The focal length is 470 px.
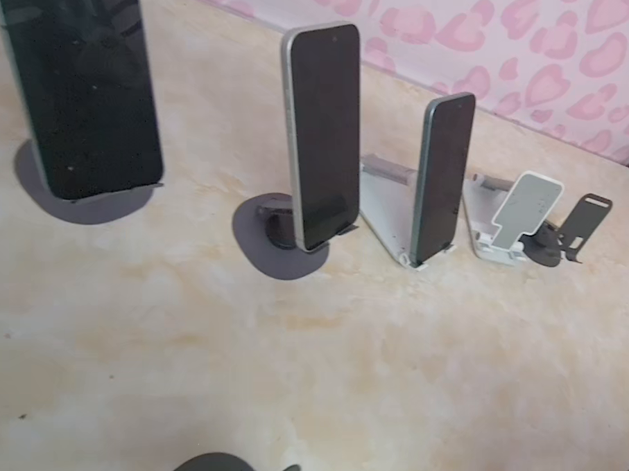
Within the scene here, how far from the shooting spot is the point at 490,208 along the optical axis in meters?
0.560

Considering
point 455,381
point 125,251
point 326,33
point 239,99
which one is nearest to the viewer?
point 326,33

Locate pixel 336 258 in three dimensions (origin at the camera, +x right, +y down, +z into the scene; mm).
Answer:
(24, 21, 441)

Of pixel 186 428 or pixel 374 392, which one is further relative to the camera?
pixel 374 392

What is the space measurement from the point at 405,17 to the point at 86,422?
1.769 ft

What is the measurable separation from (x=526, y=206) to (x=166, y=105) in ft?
1.200

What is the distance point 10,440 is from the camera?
295 millimetres

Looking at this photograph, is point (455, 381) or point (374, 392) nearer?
point (374, 392)

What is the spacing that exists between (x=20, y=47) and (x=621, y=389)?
23.94 inches

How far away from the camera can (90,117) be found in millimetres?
328

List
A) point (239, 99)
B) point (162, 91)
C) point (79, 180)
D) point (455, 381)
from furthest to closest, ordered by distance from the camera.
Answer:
point (239, 99), point (162, 91), point (455, 381), point (79, 180)

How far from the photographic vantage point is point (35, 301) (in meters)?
0.341

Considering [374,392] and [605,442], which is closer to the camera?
[374,392]

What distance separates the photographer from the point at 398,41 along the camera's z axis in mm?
635

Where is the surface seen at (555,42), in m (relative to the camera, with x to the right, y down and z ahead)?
(0.346, -0.261, 0.632)

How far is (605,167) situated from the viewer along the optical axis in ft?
2.456

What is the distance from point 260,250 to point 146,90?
13.9 cm

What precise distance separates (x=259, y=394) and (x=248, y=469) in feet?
0.163

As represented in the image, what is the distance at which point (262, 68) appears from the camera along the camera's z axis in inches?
21.32

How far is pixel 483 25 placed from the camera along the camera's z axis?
61.6 cm

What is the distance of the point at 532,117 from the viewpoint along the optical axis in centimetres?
73.6

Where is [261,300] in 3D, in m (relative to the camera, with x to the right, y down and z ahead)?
(-0.039, 0.050, 0.392)

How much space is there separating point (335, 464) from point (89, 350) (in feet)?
0.588
